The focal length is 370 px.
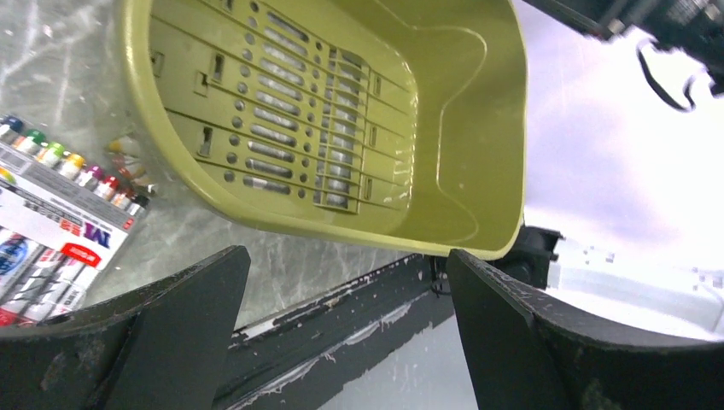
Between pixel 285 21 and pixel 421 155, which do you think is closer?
pixel 285 21

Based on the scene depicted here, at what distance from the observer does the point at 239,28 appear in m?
0.32

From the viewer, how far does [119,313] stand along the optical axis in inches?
3.02

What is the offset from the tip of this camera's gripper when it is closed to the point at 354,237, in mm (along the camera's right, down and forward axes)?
(2, 0, 70)

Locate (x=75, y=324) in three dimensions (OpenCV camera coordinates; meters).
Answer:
(-0.054, 0.022, 0.069)

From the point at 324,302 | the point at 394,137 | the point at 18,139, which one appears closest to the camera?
the point at 18,139

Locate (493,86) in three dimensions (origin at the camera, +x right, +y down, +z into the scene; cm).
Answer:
(15.7, -14.3, 43.5)

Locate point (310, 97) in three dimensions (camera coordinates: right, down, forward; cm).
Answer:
(-5.2, -11.3, 38.0)

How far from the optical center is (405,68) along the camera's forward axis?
19.39 inches

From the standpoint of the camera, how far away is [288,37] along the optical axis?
0.36 meters

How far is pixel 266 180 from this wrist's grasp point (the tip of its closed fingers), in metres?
0.21

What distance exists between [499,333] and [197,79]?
29.2 cm

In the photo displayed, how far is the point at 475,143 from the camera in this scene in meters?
0.44

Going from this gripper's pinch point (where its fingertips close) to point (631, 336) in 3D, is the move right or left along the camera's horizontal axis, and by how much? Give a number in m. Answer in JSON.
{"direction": "right", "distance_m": 0.050}

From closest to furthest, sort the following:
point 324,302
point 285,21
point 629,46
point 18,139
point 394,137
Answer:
1. point 18,139
2. point 285,21
3. point 324,302
4. point 394,137
5. point 629,46

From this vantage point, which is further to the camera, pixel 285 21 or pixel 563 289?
pixel 563 289

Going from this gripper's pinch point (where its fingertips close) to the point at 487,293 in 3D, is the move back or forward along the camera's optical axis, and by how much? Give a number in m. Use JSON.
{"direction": "back", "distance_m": 0.050}

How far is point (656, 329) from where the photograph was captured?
0.45 m

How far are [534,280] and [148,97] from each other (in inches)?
20.61

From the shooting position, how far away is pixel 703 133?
0.61 m

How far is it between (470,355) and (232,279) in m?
0.09

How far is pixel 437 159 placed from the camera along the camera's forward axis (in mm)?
479

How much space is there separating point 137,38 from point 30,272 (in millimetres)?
177

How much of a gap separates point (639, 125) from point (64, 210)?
838 mm

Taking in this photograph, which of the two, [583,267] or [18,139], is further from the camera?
[583,267]

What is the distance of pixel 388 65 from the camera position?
0.47 meters

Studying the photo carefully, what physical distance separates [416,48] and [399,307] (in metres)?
0.34
